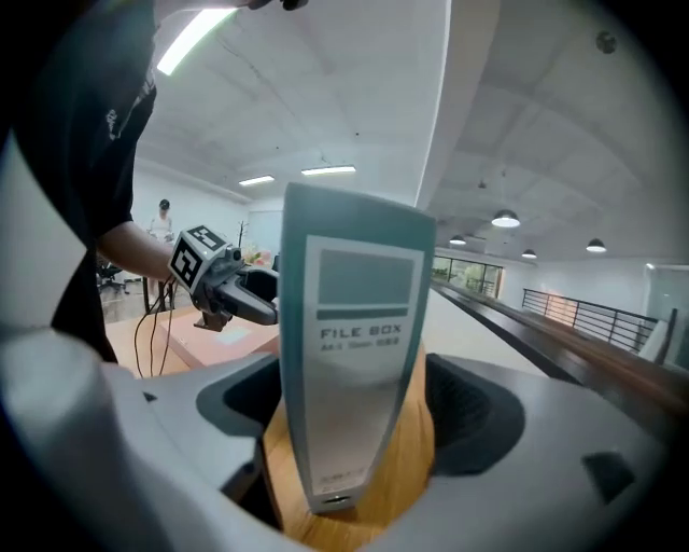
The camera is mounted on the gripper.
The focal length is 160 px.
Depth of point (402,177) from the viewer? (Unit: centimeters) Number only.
402.1
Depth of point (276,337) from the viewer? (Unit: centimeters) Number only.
40.0
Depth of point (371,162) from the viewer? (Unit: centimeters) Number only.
364.5
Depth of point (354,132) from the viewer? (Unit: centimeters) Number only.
273.6
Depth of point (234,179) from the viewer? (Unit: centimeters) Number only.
422.3
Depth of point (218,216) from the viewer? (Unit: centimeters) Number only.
419.7
